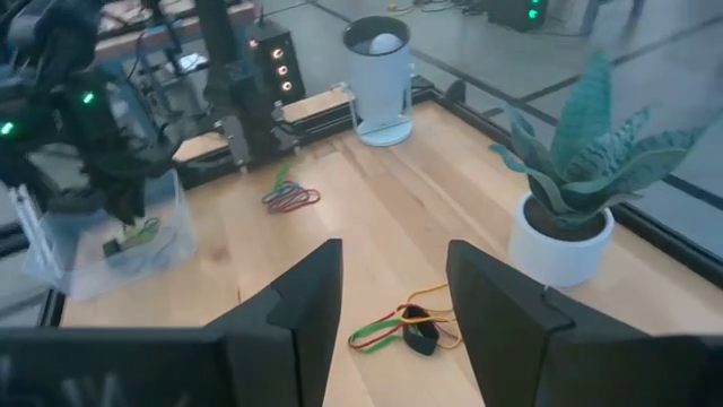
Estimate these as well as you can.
Q: What is the forward (approach-axis) distance from the jaw tips to the white plant pot @ 558,261?
A: approximately 25.1 centimetres
Q: Figure out whether the white plant pot @ 558,261 lies left or right of the hand.
A: right
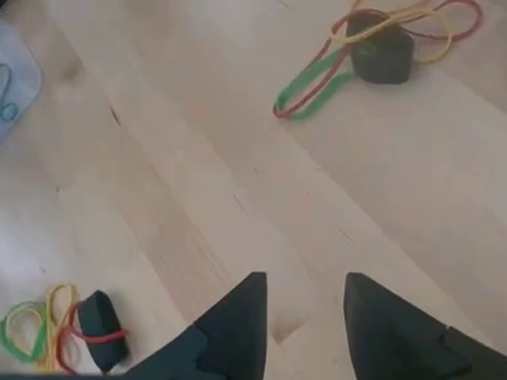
Q: What is the forward (approach-axis) distance from the jaw tips to the small black clip-like block @ 380,54?
A: approximately 17.3 centimetres
Q: Figure out whether the small black clip-like block @ 380,54 lies left or right of the hand.
A: right
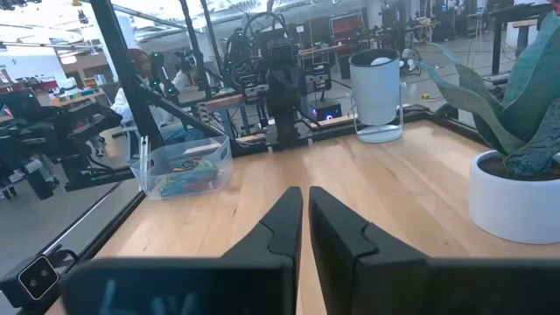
Q: What is the forward (approach-axis) distance from the jaw tips to the white plant pot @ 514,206?
A: approximately 16.6 centimetres
Q: Figure out whether the white plant pot lies left or right of the hand.
A: right
